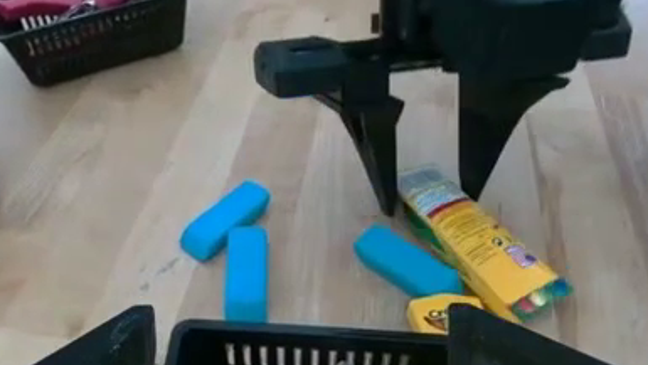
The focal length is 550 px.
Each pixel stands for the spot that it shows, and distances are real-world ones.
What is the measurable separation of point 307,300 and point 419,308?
60 mm

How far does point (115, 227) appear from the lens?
12.79 inches

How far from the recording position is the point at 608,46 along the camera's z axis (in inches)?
11.49

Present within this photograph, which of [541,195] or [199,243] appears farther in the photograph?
[541,195]

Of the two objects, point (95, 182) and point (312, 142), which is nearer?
point (95, 182)

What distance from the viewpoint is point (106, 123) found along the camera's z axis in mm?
402

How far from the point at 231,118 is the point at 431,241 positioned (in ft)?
0.582

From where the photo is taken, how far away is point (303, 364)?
224 mm

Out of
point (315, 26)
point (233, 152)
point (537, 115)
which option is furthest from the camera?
point (315, 26)

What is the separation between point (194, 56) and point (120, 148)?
13.0cm

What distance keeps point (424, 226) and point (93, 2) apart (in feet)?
1.056

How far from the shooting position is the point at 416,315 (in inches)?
10.51

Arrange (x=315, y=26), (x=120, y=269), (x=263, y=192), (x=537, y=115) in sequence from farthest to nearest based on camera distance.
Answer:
(x=315, y=26), (x=537, y=115), (x=263, y=192), (x=120, y=269)

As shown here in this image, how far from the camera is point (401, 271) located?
0.292 meters

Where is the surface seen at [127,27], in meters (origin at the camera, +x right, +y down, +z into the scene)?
(-0.160, -0.126, 0.434)

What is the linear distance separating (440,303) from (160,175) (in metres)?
0.199

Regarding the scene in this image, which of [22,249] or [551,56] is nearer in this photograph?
[551,56]

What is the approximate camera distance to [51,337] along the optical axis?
0.266 meters

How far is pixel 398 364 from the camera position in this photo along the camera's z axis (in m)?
0.222

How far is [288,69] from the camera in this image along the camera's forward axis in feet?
0.838

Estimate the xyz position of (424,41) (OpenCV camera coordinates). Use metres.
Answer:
(0.047, -0.067, 0.277)

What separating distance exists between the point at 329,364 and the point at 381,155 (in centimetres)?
12.1

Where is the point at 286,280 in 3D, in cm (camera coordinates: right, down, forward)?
(-2.1, 5.4, 30.1)
